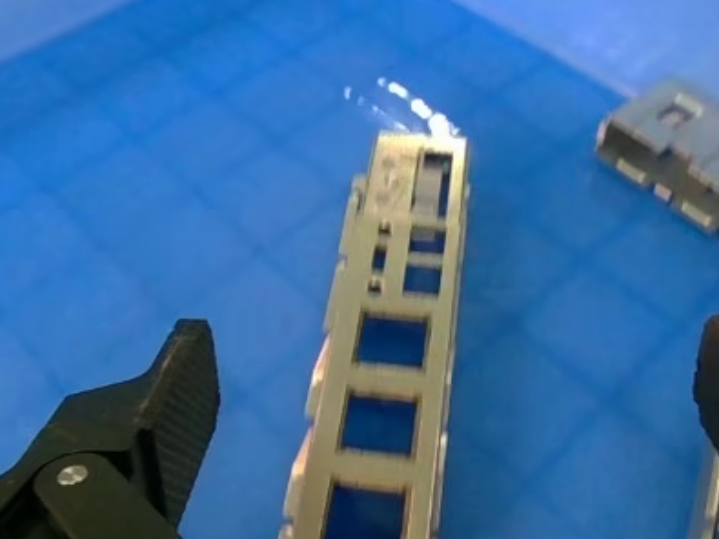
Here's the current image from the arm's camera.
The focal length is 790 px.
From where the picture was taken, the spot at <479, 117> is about 25.4 cm away.
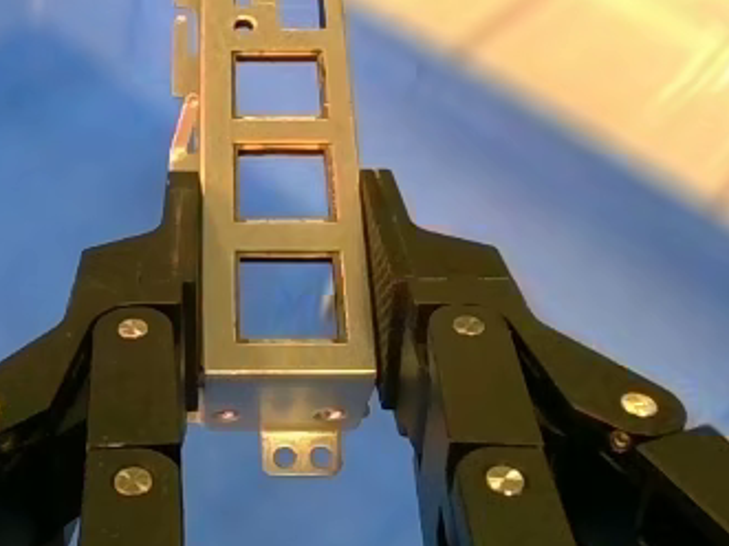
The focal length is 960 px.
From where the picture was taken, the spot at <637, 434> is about 10.8 cm away.
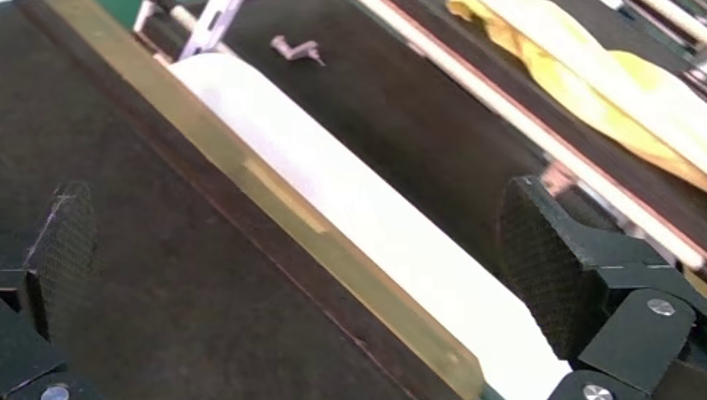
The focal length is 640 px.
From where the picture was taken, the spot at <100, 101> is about 42.3 cm away.
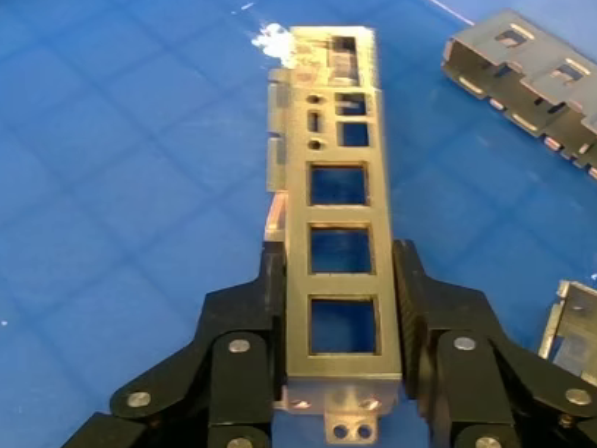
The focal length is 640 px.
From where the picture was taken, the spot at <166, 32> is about 23.8 cm away.
